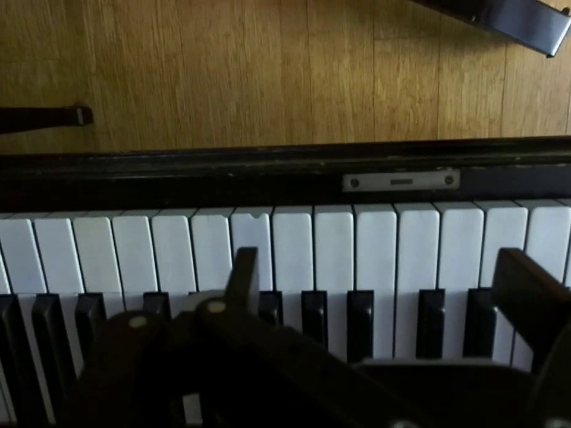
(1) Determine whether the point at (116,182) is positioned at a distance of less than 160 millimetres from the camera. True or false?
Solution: false
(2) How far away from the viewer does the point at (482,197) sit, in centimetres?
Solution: 25.6 centimetres
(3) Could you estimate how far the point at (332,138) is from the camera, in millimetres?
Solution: 967 millimetres
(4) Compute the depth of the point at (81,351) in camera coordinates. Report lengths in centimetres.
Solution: 26.7 centimetres
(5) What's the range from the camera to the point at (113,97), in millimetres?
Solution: 978 millimetres
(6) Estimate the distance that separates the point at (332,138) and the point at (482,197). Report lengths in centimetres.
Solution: 72.9 centimetres
